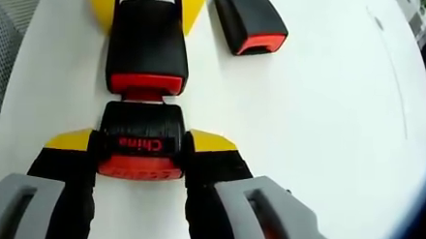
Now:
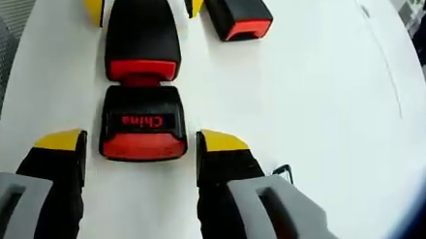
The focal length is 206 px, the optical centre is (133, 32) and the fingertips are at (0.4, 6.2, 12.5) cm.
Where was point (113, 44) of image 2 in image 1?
[115, 56]
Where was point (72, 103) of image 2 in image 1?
[74, 109]
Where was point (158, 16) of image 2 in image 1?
[164, 27]
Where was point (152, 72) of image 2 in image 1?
[156, 86]
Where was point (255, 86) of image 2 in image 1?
[265, 104]
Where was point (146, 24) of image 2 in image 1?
[151, 35]
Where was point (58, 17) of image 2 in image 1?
[64, 19]
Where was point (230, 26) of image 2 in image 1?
[243, 40]
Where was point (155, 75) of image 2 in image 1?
[159, 90]
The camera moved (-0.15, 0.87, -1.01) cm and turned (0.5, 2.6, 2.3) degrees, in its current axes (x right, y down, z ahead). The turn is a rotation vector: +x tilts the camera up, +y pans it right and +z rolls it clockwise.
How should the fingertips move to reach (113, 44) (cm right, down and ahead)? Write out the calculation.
Same point in image 1: (115, 56)
Lens distortion: small
With the camera's turn undone = (115, 56) rotated by (-0.5, -2.6, -2.3) degrees = (107, 59)
Disparity in y = 59 - 44 = 15 px
Pixels from centre = 59 - 32 = 27 px
Depth = (focal length · move down - pixels from centre · move ahead) / disparity = (206 · 0.87 - 27 · (-1.01)) / 15 = (179.22 - (-27.27)) / 15 = 206.49 / 15 = 13.8 cm
Right of the camera = (x - centre x) · depth / focal length = (113 - 133) · 13.8 / 206 = -1.3 cm
Down from the camera = (y - centre y) · depth / focal length = (44 - 32) · 13.8 / 206 = 0.8 cm
From the fingertips = (right, down, depth) - fingertips = (-1.3, 0.8, 13.8) - (0.4, 6.2, 12.5) = (-1.7, -5.4, 1.3) cm
Between the fingers? no
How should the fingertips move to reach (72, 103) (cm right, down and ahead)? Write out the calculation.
Same point in image 1: (74, 109)
Lens distortion: too large to triangulate
Depth by eye ≈ 14.2 cm
Right of the camera ≈ -4.6 cm
Down from the camera ≈ 5.2 cm
From the fingertips = (right, down, depth) - fingertips = (-4.6, 5.2, 14.2) - (0.4, 6.2, 12.5) = (-5.0, -1.0, 1.7) cm
Between the fingers? no
